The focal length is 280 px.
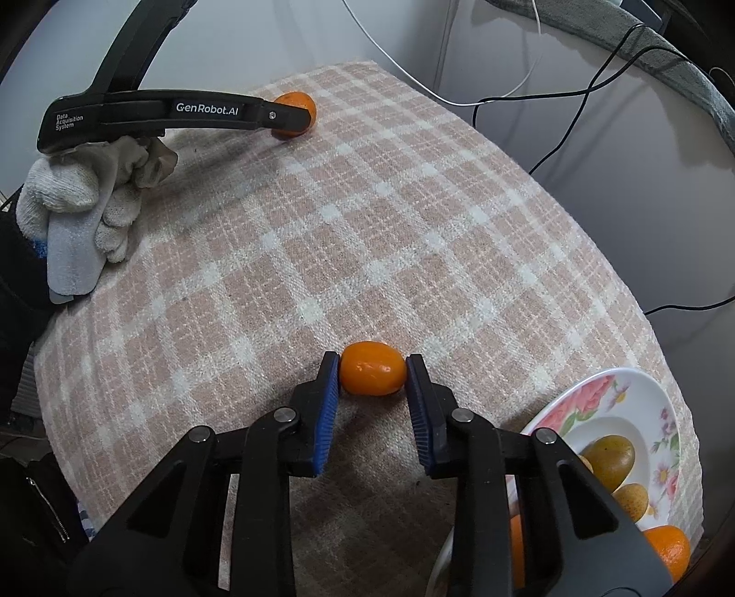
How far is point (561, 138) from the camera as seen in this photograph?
0.26 m

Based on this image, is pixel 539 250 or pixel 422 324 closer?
pixel 422 324

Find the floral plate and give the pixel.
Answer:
[611,395]

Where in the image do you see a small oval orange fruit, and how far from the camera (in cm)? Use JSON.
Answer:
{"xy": [372, 374], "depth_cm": 10.8}

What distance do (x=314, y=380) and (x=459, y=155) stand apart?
184mm

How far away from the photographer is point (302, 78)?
0.791ft

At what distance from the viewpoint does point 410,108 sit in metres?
0.22

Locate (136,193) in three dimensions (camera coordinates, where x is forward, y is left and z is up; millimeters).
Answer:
(128, 150, 63)

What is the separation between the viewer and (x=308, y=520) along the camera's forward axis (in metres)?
0.09

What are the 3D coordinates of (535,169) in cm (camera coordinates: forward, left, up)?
(32.6, -23.5, 17.1)

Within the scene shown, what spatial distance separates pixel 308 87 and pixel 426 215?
204 mm

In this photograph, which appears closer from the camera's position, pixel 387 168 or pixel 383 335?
pixel 383 335

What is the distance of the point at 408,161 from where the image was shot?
184mm

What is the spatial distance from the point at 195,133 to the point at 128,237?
122mm

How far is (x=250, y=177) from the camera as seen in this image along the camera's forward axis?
17.4cm

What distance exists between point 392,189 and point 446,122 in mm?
104

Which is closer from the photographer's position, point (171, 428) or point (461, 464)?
point (461, 464)

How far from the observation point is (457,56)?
0.998ft

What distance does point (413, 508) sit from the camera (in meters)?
0.10
